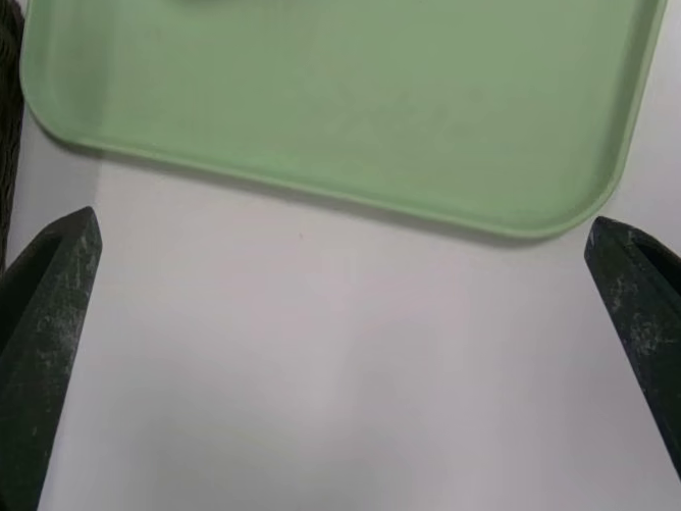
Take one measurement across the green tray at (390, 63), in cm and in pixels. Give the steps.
Real size ≈ 26.9 cm
Opposite edges: (21, 59), (648, 59)
Apparent size = 648 - 21 = 627 px
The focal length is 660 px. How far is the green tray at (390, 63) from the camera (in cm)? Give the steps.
Depth = focal length * real size / apparent size = 660 * 26.9 / 627 = 28.3 cm
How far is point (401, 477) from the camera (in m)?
0.287
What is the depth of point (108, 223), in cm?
32.1
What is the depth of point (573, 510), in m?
0.266
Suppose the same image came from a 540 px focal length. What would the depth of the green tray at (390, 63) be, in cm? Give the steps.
Depth = focal length * real size / apparent size = 540 * 26.9 / 627 = 23.2 cm
